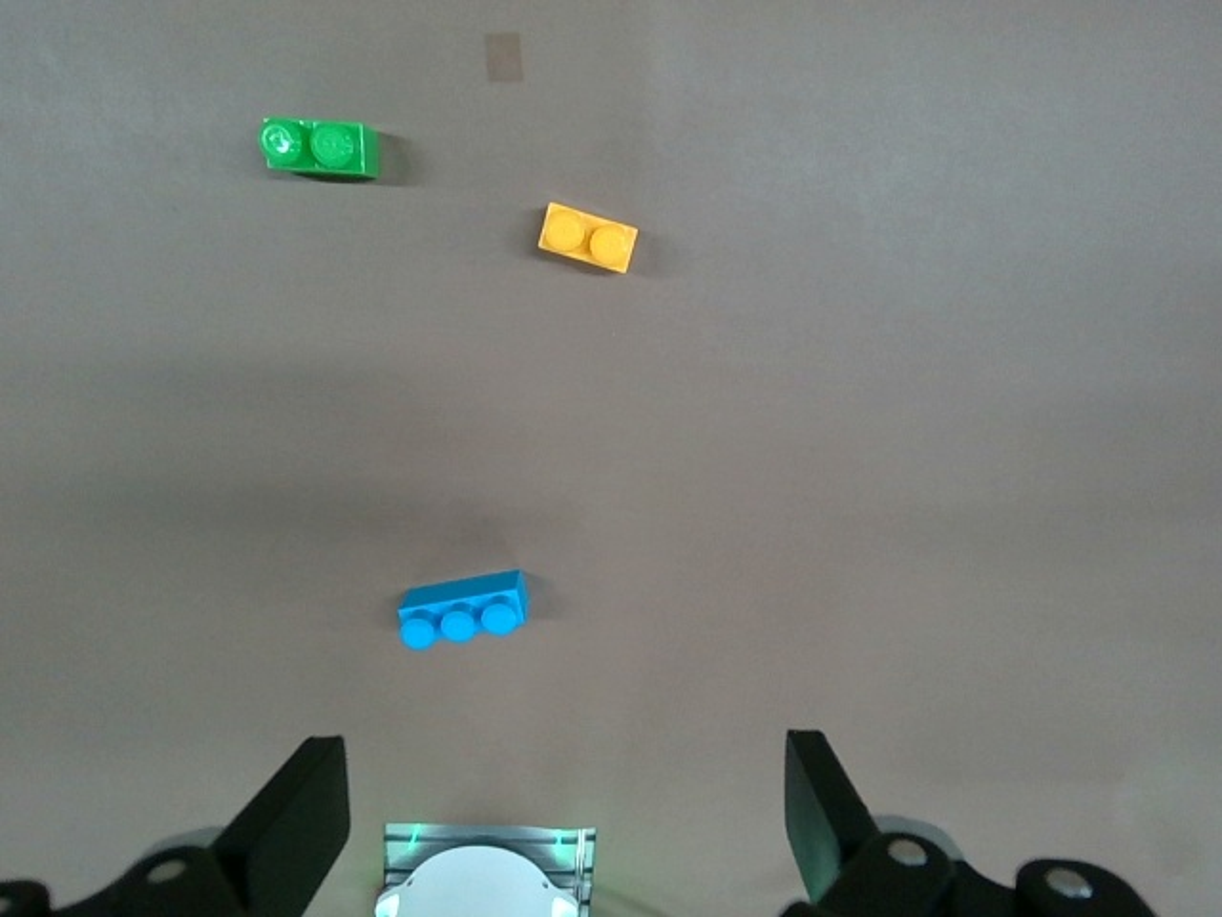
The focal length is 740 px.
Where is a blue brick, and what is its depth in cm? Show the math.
Location: (461, 610)
Edge pixels: (399, 622), (527, 599)
Apparent span = √((527 - 399)² + (622 - 599)²) = 130 px
Real span ≈ 10.1 cm
Depth = focal length × real span / apparent span = 740 × 10.1 / 130 = 57.5 cm
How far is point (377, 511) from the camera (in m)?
0.589
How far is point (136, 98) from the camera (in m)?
0.494
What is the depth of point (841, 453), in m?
0.596
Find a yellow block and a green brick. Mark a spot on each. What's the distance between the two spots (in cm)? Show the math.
Yellow block: at (575, 234), depth ≈ 49.4 cm
Green brick: at (308, 148), depth ≈ 46.6 cm
Gap across the image ≈ 17.4 cm
Depth gap = 49.4 - 46.6 = 2.8 cm
Straight-line distance = √(gap across the image² + depth gap²) = √(17.4² + 2.8²) = 17.6 cm
